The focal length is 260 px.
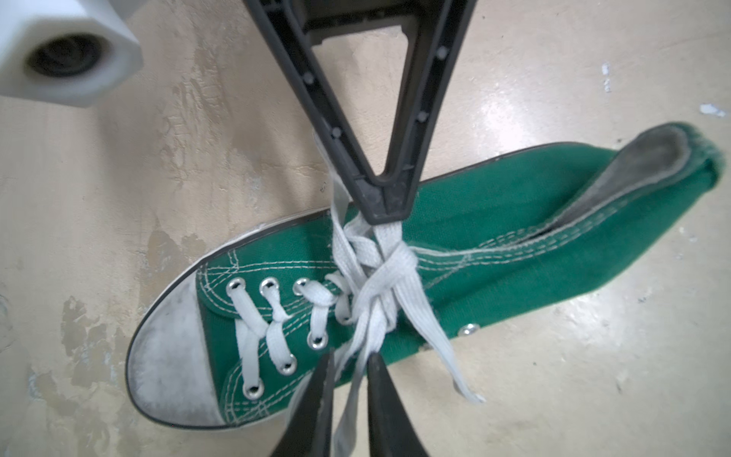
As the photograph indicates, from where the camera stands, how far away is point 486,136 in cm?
14.7

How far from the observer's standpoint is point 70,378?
0.595 ft

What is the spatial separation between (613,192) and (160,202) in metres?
0.24

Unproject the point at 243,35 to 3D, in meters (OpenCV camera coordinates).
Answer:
(-0.078, -0.124, 0.184)

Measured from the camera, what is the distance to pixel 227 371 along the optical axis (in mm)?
119

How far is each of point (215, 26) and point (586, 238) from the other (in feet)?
0.82

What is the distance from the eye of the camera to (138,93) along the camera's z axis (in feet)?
0.64

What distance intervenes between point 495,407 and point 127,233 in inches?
10.10

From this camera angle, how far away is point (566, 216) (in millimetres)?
95

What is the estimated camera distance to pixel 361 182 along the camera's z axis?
0.08 meters

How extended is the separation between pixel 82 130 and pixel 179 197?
108 millimetres

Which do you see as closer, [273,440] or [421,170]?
[421,170]

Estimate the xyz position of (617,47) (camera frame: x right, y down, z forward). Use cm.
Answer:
(14.5, -8.8, 13.9)

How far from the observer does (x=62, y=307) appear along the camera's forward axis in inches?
7.43

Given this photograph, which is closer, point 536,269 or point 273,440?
point 536,269

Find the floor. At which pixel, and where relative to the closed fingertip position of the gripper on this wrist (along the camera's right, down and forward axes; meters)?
(506, 369), offset (0.082, 0.023, 0.040)

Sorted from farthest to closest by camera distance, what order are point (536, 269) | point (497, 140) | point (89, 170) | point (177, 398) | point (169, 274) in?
point (89, 170) > point (169, 274) > point (497, 140) > point (177, 398) > point (536, 269)

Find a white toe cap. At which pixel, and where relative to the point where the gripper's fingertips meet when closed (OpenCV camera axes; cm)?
(169, 356), offset (-8.7, 1.1, 2.9)

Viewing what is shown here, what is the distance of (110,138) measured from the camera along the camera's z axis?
19.6 centimetres
